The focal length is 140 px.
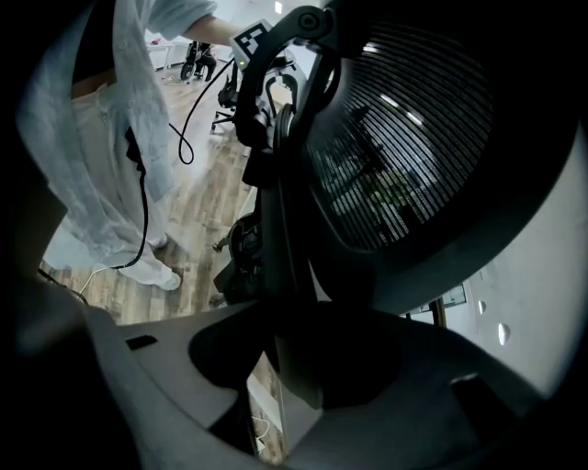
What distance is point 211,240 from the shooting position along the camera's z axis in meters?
0.963

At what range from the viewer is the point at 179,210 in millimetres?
883

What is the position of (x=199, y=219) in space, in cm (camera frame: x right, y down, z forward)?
(-75.3, -10.0, 96.2)

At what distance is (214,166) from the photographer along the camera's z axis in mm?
1217

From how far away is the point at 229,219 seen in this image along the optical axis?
1111 mm

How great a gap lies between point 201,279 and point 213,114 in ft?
7.520

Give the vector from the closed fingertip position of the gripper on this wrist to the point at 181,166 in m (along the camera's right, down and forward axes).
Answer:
(-1.054, -0.669, 0.893)

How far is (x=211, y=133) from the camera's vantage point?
1359mm

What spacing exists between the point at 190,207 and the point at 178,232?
9.05 inches

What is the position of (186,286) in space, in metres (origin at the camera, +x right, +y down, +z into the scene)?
(-0.717, 0.361, 0.742)

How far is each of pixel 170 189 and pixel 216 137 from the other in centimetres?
97.1

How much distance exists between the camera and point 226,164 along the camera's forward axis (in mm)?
1311

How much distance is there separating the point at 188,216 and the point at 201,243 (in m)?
0.250

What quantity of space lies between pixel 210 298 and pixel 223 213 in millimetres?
688

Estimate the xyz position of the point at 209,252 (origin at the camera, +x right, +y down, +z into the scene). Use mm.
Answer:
(-631, 152, 922)

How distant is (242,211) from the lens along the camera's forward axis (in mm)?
1089

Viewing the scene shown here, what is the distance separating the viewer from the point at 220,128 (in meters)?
1.486

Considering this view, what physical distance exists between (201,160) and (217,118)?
0.994 m

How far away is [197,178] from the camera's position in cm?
106.2
